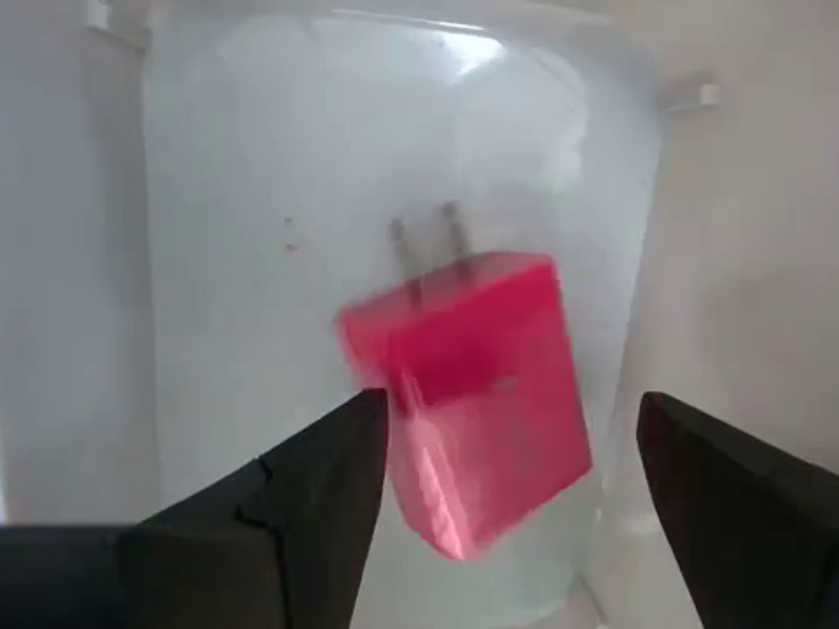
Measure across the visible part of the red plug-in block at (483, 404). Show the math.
True size ≈ 6.1 cm
Opposite edges: (436, 269), (523, 516)
Size in the image = sqrt((523 - 436)^2 + (516 - 269)^2) = 262 px
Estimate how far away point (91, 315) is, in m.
0.11
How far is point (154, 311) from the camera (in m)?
0.14
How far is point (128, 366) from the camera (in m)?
0.13
